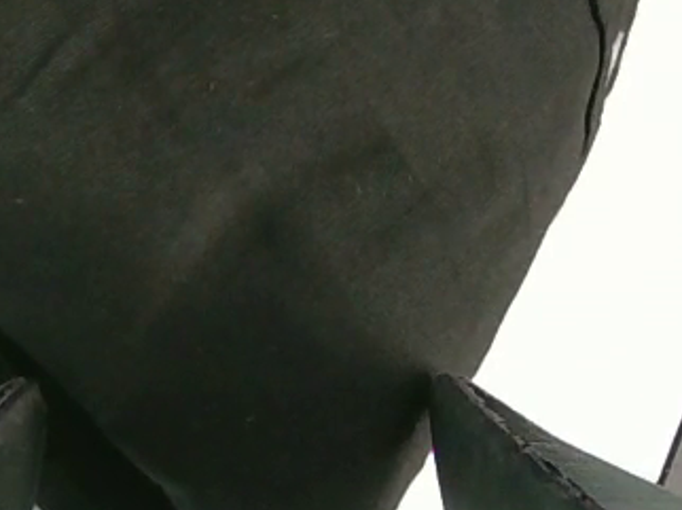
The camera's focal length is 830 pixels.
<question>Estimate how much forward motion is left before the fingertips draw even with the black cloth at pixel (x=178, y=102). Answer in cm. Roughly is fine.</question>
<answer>The black cloth at pixel (x=178, y=102): 3 centimeters.</answer>
